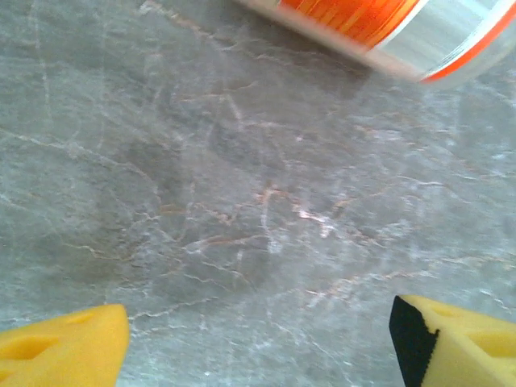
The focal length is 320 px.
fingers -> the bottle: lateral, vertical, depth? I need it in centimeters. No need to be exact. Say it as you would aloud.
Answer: right: six centimetres, up: seven centimetres, forward: four centimetres
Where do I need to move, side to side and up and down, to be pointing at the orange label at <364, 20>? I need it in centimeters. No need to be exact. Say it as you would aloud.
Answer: right: three centimetres, up: eight centimetres
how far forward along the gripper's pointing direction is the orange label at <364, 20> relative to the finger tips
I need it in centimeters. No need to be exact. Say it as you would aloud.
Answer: four centimetres
